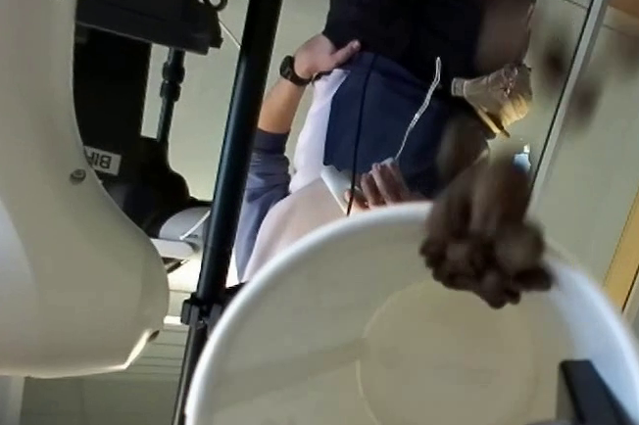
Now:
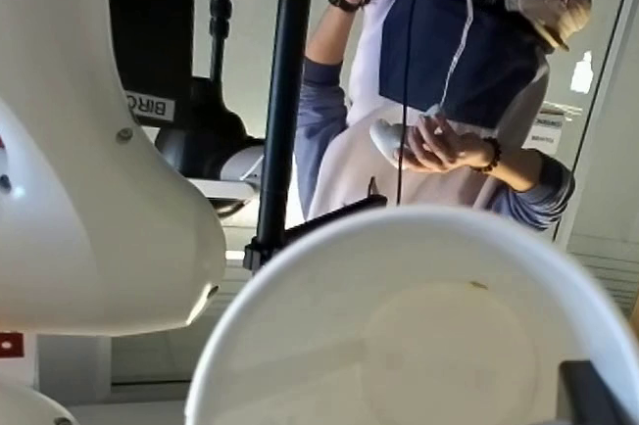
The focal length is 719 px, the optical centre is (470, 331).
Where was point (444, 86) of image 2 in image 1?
[395, 154]
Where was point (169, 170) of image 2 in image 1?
[118, 214]
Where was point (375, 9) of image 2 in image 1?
[326, 84]
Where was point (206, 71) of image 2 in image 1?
[153, 132]
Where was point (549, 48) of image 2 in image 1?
[491, 133]
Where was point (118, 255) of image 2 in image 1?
[59, 293]
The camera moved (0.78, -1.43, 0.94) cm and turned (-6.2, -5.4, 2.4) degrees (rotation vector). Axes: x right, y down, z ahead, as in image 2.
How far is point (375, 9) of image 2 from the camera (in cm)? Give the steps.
In image 1: (326, 84)
Lens distortion: small
Corrected for the turn = (326, 84) rotated by (6.2, 5.4, -2.4) degrees = (379, 3)
Parallax in y = 3 − 9 = -6 px, too small to triangulate
Depth ≈ 126.4 cm
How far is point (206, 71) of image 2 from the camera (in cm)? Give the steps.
In image 1: (153, 132)
Lens distortion: small
Corrected for the turn = (153, 132) rotated by (6.2, 5.4, -2.4) degrees = (212, 67)
Parallax in x = 212 − 206 = 6 px, too small to triangulate
Depth ≈ 139.4 cm
